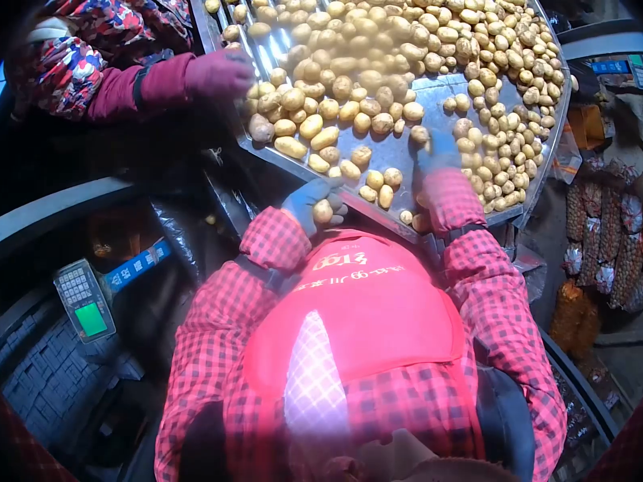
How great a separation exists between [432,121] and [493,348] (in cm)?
48.5

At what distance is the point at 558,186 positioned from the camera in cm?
95.7

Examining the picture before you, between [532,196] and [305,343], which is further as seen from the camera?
[532,196]

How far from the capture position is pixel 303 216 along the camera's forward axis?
16.15 inches

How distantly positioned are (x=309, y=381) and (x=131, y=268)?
2.821ft

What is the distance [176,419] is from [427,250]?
1.640 ft

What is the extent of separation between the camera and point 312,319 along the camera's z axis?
19.5 centimetres

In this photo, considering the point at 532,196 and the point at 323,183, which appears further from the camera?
the point at 532,196

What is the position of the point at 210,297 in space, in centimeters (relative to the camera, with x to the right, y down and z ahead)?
(-16.7, 8.4, 33.9)

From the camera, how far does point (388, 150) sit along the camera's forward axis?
1.698ft

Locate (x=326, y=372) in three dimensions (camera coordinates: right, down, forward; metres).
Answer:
(0.002, 0.090, 0.152)

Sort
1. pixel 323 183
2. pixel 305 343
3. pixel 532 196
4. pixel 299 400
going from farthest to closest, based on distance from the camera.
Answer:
pixel 532 196 → pixel 323 183 → pixel 305 343 → pixel 299 400

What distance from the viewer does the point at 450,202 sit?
0.40 m

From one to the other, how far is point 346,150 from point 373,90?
150mm

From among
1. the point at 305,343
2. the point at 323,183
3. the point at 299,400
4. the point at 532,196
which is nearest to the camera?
the point at 299,400

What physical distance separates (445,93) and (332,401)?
2.005 feet

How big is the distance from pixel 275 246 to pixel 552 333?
199.3 cm

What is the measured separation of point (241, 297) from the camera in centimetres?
34.7

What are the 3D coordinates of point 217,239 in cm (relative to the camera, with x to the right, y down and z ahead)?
(-39.4, -0.8, 88.1)

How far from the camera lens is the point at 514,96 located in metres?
0.41

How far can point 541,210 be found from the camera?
109.1cm

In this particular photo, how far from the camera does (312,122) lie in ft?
1.53
